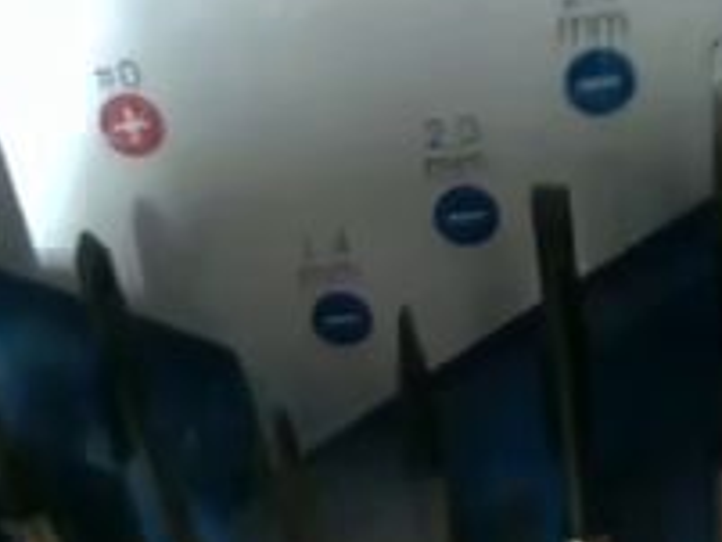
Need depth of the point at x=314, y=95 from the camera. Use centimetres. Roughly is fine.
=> 7
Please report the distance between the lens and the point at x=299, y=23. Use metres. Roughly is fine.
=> 0.07
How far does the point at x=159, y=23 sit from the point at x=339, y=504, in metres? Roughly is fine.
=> 0.03
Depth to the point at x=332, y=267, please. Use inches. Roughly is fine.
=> 3
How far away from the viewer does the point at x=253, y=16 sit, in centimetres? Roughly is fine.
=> 7
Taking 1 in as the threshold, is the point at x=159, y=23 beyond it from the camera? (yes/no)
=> yes
